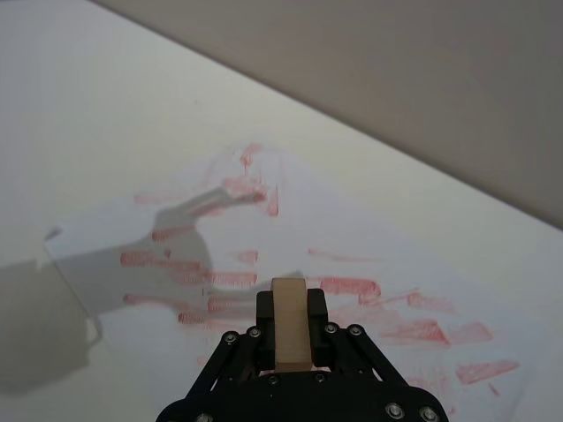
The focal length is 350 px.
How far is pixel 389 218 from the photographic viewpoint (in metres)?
0.29

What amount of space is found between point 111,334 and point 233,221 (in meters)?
0.12

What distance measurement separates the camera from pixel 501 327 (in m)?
0.23

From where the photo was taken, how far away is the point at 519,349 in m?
0.22

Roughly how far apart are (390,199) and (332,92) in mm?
170

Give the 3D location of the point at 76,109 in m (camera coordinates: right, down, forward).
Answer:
(-0.225, -0.112, 0.379)

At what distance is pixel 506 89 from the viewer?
0.932ft

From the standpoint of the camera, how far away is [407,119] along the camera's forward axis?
0.36 meters

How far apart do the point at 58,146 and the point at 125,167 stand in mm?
82

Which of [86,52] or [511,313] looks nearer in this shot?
[511,313]

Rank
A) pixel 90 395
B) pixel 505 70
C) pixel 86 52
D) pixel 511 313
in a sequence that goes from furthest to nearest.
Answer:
pixel 86 52
pixel 505 70
pixel 511 313
pixel 90 395

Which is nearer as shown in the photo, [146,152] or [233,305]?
[233,305]

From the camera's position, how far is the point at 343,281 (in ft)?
0.83

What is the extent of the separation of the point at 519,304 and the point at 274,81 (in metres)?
0.37

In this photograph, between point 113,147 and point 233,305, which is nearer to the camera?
point 233,305

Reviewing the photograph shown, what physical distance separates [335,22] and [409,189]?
0.639 feet

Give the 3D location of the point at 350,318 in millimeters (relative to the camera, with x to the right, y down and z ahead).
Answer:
(46, 72, 234)

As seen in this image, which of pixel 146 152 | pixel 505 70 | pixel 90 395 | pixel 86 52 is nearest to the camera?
pixel 90 395

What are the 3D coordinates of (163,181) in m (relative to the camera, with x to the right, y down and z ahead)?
(-0.107, -0.027, 0.313)

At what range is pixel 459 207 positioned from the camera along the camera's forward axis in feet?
1.01

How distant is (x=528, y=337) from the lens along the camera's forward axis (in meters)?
0.22

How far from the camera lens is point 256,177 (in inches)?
12.59

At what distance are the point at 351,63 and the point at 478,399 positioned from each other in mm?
324
